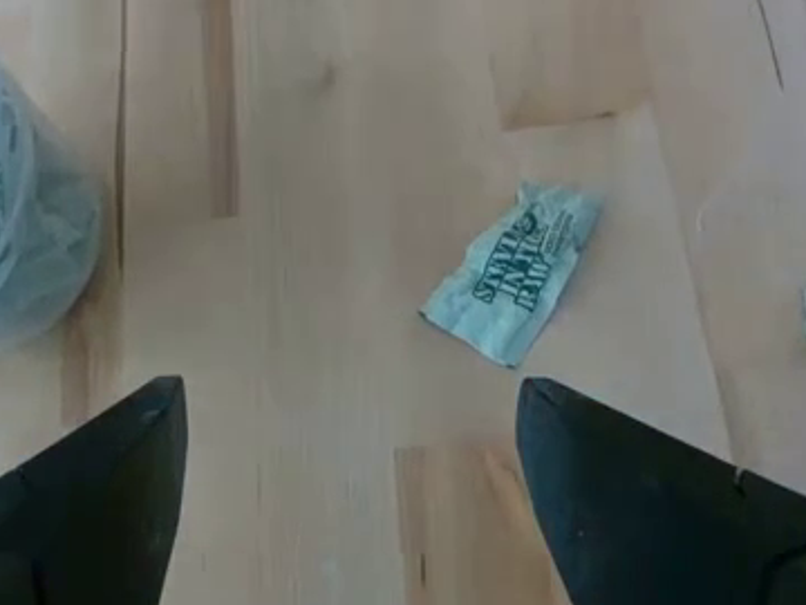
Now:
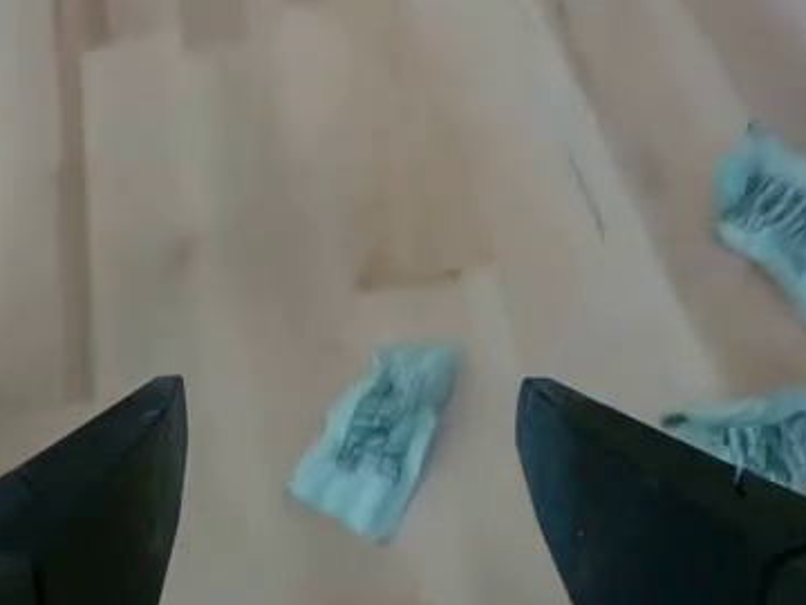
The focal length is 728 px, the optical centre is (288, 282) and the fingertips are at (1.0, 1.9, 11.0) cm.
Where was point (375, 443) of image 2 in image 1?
[514, 276]
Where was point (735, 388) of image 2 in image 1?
out of view
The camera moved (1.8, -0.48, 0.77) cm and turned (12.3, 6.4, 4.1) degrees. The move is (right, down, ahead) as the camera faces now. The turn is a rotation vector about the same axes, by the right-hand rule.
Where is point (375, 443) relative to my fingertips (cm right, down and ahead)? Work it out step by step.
In image 1: (514, 276)
Lens distortion: small
Without the rotation = (514, 276) rotated by (-12.3, -6.4, -4.1) degrees = (435, 419)
Shift in x = 435 - 375 = 60 px
Pixels from centre = 435 - 288 = 147 px
Depth = (focal length · move right - pixels from centre · move ahead) / shift = (728 · 1.8 - 147 · 0.77) / 60 = (1310.4 - 113.19) / 60 = 1197.21 / 60 = 20.0 cm
Right of the camera = (x - centre x) · depth / focal length = (375 - 288) · 20.0 / 728 = 2.4 cm
Down from the camera = (y - centre y) · depth / focal length = (443 - 282) · 20.0 / 728 = 4.4 cm
From the fingertips = (right, down, depth) - fingertips = (2.4, 4.4, 20.0) - (1.0, 1.9, 11.0) = (1.4, 2.5, 9.0) cm
Between the fingers? no
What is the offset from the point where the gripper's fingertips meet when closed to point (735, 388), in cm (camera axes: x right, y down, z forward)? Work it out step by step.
In image 1: out of view, so can't triangulate
Estimated depth ≈ 19.1 cm
Right of the camera ≈ 11.9 cm
Down from the camera ≈ 2.8 cm
From the fingertips = (right, down, depth) - fingertips = (11.9, 2.8, 19.1) - (1.0, 1.9, 11.0) = (10.9, 0.9, 8.1) cm
Between the fingers? no
